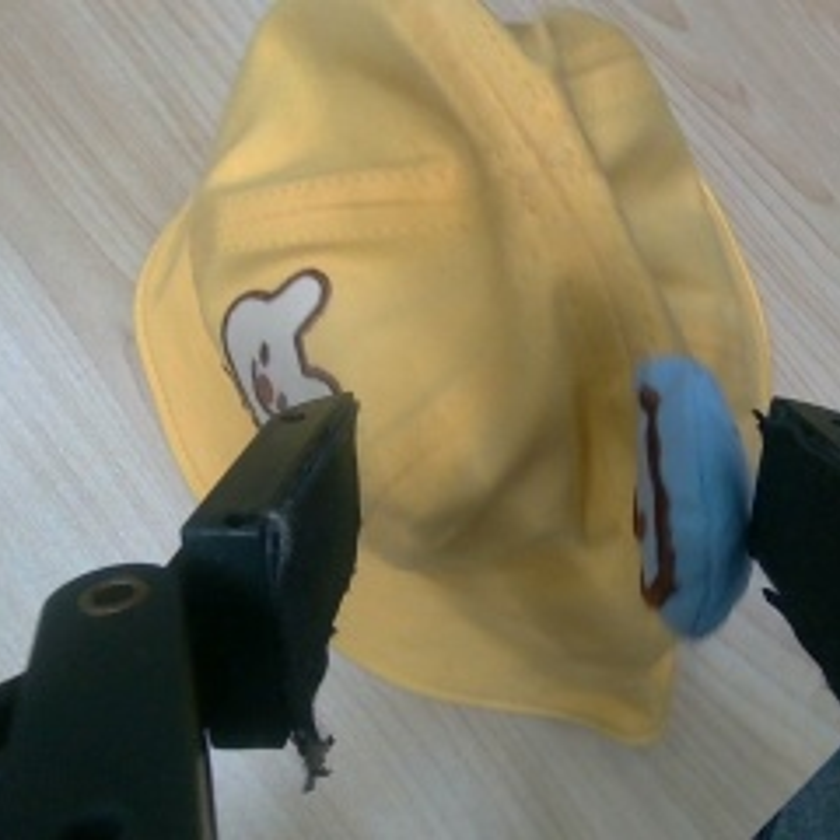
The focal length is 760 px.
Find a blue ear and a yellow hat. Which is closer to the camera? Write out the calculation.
Blue ear: pixel (691, 498), depth ~ 9.4 cm
Yellow hat: pixel (442, 246), depth ~ 15.3 cm
Comparison: 9.4 < 15.3
Closer to the camera: blue ear
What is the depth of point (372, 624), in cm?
22.4
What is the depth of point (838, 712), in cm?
25.3
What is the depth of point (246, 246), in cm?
17.0
